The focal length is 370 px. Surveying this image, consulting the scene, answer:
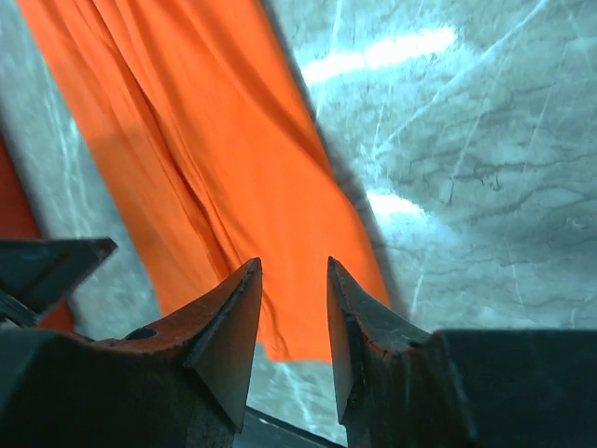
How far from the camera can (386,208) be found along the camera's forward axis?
7.40 inches

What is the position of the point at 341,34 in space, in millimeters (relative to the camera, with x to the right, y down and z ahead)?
(17, -88, 171)

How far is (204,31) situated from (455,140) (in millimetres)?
150

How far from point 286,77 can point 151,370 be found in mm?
170

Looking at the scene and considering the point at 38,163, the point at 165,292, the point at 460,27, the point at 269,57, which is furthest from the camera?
the point at 38,163

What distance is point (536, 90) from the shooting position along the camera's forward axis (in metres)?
0.14

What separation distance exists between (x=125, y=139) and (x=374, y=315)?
25.7cm

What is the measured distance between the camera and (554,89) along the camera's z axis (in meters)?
0.13

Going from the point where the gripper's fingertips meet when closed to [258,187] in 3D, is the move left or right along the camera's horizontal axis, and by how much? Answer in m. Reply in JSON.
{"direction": "left", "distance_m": 0.023}

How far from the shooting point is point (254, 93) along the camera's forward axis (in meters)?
0.20

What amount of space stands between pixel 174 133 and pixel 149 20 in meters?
0.07

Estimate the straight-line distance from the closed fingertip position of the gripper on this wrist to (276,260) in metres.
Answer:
0.09

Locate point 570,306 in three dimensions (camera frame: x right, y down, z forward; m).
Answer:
(0.113, 0.036, 0.155)

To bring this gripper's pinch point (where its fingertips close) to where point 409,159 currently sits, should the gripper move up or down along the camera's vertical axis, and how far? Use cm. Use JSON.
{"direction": "up", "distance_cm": 4.8}

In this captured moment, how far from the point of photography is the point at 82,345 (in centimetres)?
4.0

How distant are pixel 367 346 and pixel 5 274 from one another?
0.960 ft

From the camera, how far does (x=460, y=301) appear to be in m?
0.18

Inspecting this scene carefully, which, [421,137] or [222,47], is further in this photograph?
[222,47]

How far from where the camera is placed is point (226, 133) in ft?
0.74

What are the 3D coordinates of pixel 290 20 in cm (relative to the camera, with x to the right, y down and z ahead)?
(-0.8, -10.1, 18.3)

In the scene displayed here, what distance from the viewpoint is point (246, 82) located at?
7.79 inches

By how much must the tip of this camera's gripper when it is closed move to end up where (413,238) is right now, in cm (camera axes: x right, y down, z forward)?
(6.0, -1.0, 3.6)

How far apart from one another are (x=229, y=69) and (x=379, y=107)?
8.7 cm

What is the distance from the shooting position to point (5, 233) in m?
0.43

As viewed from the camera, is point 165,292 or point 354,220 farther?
point 165,292

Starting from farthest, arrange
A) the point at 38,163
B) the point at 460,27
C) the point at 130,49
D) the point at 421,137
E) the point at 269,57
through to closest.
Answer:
the point at 38,163 > the point at 130,49 > the point at 269,57 > the point at 421,137 > the point at 460,27

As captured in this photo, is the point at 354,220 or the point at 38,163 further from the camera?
the point at 38,163
